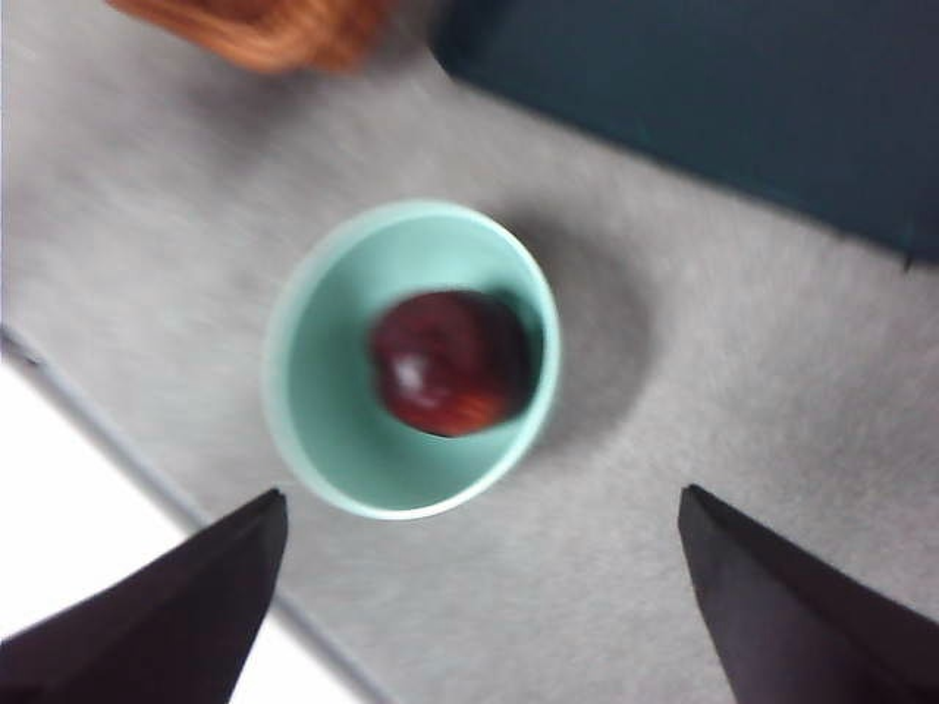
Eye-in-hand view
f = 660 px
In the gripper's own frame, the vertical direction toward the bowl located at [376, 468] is down.
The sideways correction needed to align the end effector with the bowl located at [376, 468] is 4.3 cm left.
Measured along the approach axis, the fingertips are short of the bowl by 12.6 cm.
